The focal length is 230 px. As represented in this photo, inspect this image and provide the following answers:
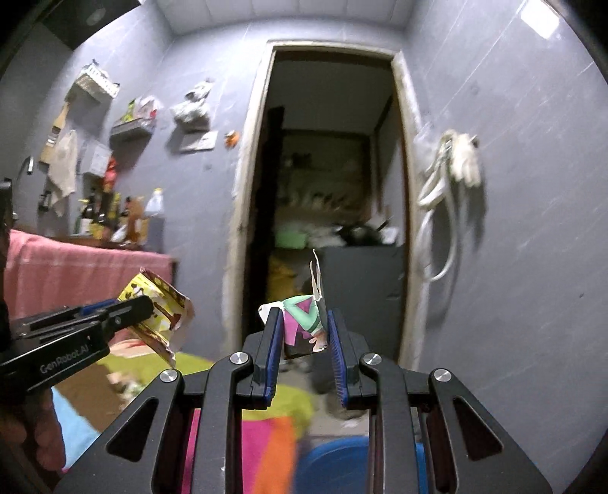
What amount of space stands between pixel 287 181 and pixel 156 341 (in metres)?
2.137

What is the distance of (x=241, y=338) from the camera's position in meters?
0.892

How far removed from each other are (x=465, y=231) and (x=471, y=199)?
116 mm

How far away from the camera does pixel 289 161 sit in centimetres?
216.3

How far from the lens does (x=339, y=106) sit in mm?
1694

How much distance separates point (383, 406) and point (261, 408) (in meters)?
0.038

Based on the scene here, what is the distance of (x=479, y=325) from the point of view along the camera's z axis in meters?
0.547

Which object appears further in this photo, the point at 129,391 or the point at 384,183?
the point at 384,183

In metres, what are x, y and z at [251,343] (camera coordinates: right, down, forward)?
(-0.020, 0.037, 0.089)

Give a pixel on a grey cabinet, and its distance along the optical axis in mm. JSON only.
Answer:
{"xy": [360, 288], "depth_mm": 1175}

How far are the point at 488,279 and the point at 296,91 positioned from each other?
1759 millimetres

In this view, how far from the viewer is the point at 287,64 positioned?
3.844 feet

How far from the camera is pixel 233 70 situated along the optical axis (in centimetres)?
88.4

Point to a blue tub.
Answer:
(334, 463)

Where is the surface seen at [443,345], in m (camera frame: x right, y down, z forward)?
(0.554, 0.359, 0.737)

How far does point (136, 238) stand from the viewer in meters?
0.713

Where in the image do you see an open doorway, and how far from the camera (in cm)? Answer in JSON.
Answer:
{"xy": [327, 189], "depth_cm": 214.2}

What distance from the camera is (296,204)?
2.123m

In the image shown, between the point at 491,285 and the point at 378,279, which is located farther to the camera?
the point at 378,279

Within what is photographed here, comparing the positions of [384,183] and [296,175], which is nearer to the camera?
[384,183]
